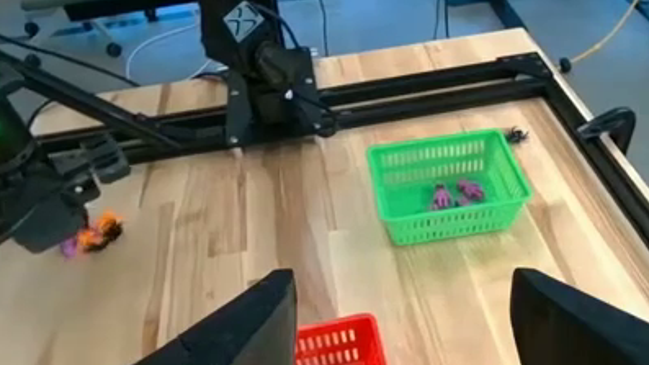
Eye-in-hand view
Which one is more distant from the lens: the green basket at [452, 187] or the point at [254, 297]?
The green basket at [452, 187]
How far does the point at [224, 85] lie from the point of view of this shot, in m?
0.819m
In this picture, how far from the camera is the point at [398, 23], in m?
2.586m
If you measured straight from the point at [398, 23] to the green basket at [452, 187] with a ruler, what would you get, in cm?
213.6cm
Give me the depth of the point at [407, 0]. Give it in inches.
108.0in
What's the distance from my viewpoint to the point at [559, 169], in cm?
60.4cm
